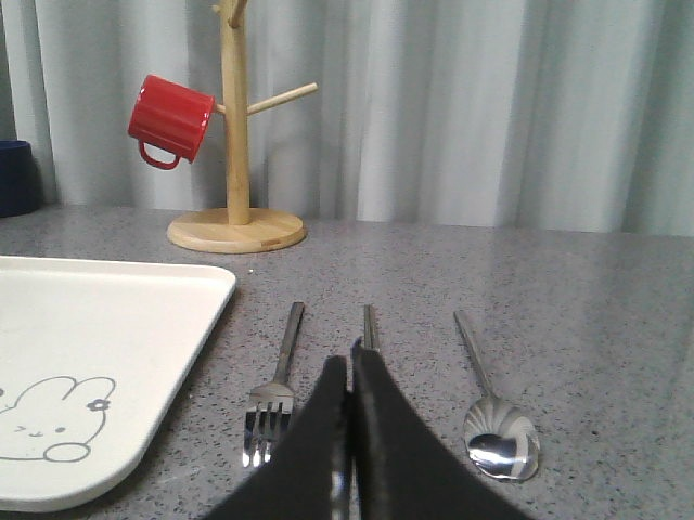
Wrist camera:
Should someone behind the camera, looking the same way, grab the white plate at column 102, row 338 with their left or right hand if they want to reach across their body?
Right
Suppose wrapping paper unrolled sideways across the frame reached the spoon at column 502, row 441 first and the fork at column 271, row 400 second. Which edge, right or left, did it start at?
Right
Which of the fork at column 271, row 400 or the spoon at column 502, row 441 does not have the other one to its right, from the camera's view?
The spoon
